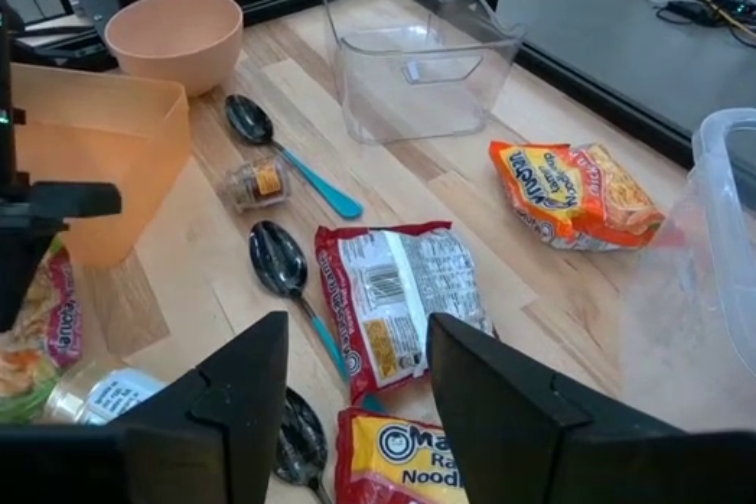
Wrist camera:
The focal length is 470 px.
Q1. How far does the hand need to go straight ahead to be even with the small spice jar at (258, 181)? Measure in centimeters. Answer in a sentence.
A1. Counting only the direction the gripper points, the small spice jar at (258, 181) is ahead of the jaw tips by 30.8 centimeters.

Q2. How far does the hand have to reach forward to get level with the ramen packet at (579, 200)? Measure in centimeters. Answer in a sentence.
A2. Depth-wise, along the approach, the ramen packet at (579, 200) lies in front of the fingers by 26.2 centimeters.

Q3. What's the left-right separation from the fingertips to the small spice jar at (258, 181)? Measure in centimeters. Answer in a sentence.
A3. The left/right gap between the gripper fingers and the small spice jar at (258, 181) measures 5.9 centimeters left.

Q4. Does reaching the ramen packet at (579, 200) mean moving the hand left or right? Answer in a sentence.
A4. Compared with the jaws, the ramen packet at (579, 200) is off to the right.

